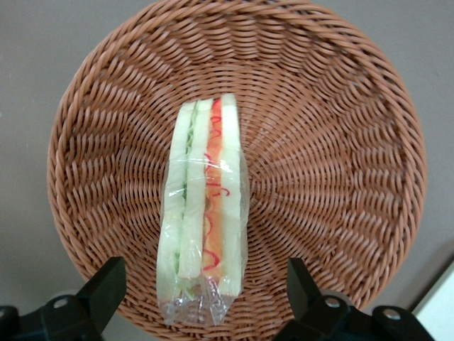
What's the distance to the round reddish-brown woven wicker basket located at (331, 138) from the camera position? 241 millimetres
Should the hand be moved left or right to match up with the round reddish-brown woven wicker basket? right
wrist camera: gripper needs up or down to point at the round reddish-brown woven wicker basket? up
